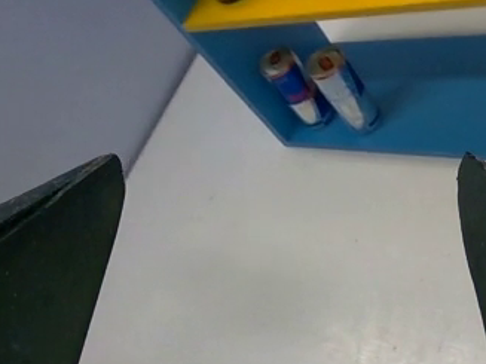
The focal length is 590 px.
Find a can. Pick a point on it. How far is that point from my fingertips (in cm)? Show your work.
Where the fingertips would meet: pixel (286, 170), depth ≈ 14.9 cm
Can: pixel (333, 75), depth ≈ 73.9 cm
Ahead = object depth − fingertip depth = 73.9 − 14.9 = 59.0 cm
Right of the fingertips ≈ 3.9 cm
Down from the fingertips ≈ -4.8 cm
Straight-line distance = √(ahead² + right² + down²) = √(59.0² + 3.9² + (-4.8)²) = 59.3 cm
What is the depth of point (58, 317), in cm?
11.2
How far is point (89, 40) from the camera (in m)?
1.013
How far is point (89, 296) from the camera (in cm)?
12.8
